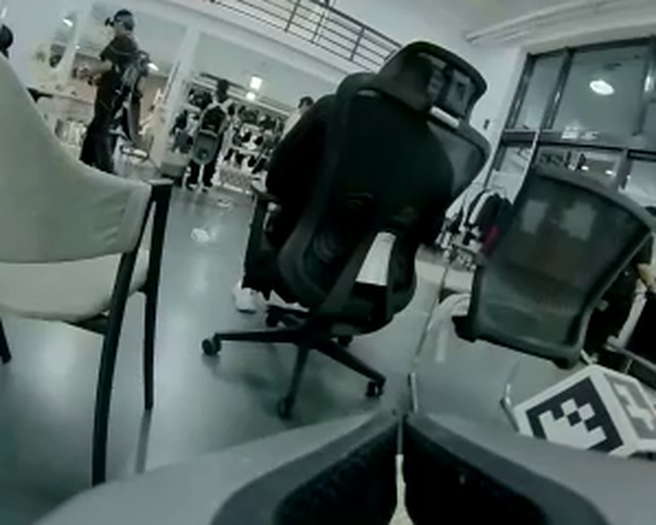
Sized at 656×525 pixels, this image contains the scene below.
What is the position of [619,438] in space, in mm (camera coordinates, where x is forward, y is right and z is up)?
(129, 158, -104)

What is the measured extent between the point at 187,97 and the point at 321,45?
232.5cm

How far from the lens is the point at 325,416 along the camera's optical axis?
106.2cm

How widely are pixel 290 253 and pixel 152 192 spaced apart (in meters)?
0.426

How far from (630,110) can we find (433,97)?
4.823 meters

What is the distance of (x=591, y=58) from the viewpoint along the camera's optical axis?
3723 millimetres

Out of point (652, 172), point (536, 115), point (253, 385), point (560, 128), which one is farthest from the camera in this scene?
point (536, 115)

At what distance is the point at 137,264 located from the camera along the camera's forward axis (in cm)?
65.5

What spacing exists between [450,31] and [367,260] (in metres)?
6.820

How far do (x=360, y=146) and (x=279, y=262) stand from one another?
15.08 inches

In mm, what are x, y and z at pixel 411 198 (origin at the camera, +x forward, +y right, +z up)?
(940, 242, 189)

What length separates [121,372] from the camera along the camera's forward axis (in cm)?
97.6

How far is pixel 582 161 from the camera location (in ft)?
12.501

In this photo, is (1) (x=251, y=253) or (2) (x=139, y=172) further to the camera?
(2) (x=139, y=172)

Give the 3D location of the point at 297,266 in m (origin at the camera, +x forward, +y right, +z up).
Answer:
(0.918, -0.085, -0.012)

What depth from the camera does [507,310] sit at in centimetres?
97.2

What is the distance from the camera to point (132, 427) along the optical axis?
803 millimetres

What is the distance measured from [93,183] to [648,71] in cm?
577.8

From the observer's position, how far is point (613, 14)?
117.13 inches

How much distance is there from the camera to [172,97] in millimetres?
4551

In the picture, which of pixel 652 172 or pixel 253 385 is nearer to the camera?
pixel 253 385

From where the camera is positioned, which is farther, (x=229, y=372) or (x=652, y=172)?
(x=652, y=172)

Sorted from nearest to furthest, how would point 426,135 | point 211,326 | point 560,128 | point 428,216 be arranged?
point 426,135
point 428,216
point 211,326
point 560,128
